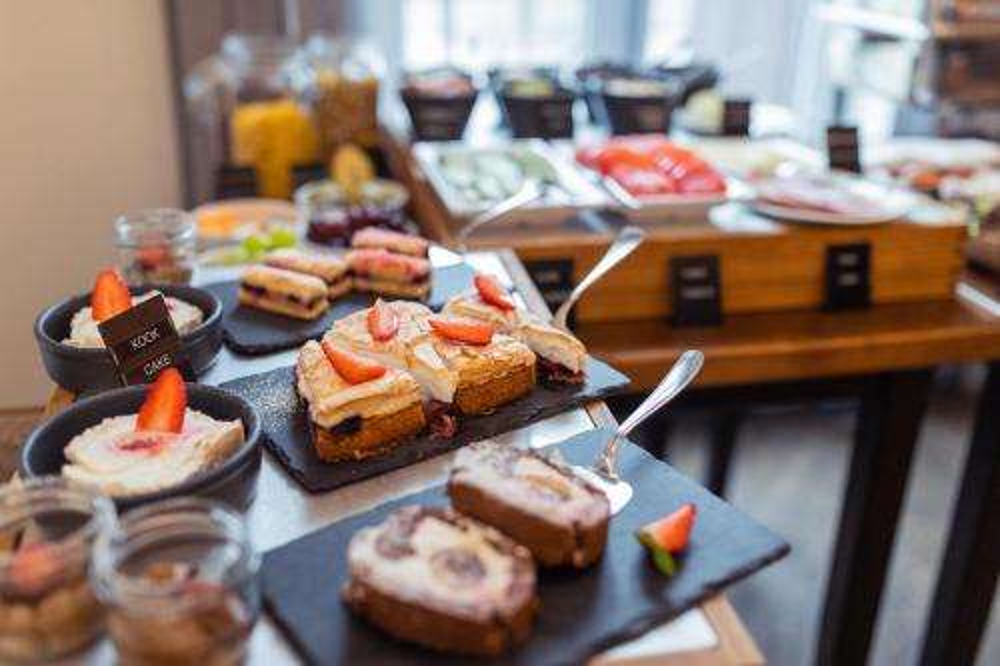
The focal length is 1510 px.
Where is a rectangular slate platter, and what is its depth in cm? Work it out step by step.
Location: (427, 445)
Edges: (267, 437), (627, 385)
Span in the image = sqrt((627 - 267)**2 + (437 - 385)**2) = 364 px
Real span ~ 24.9 cm
Depth = focal length * real span / span in the image = 1510 * 24.9 / 364 = 103.3 cm
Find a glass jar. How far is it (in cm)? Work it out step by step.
Location: (253, 111)
Edges: (237, 35), (273, 197)
Span in the image = sqrt((273 - 237)**2 + (197 - 35)**2) = 166 px
Real span ~ 19.2 cm
Depth = focal length * real span / span in the image = 1510 * 19.2 / 166 = 174.7 cm
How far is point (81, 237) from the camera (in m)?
1.75
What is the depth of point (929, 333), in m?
1.39
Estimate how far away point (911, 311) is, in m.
1.45
